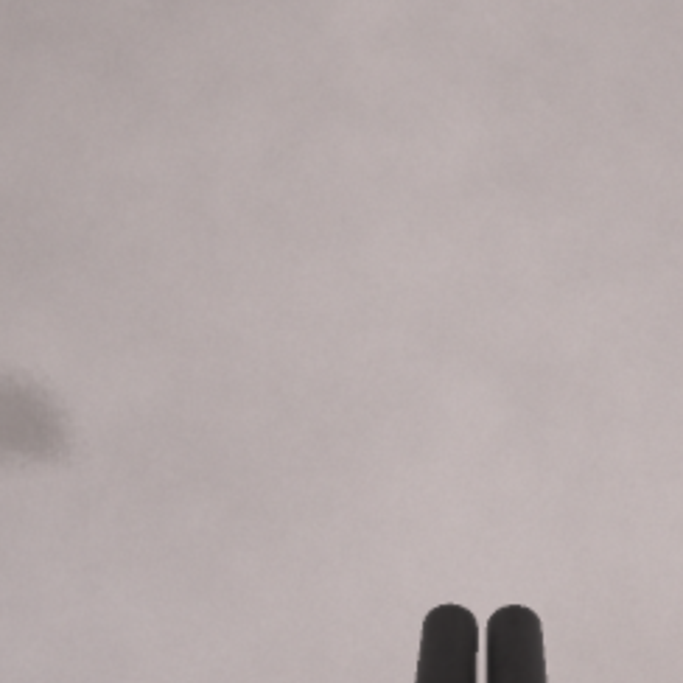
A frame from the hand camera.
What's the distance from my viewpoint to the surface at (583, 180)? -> around 8.6 inches
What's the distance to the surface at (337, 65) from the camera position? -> around 9.1 inches
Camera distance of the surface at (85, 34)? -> around 9.3 inches
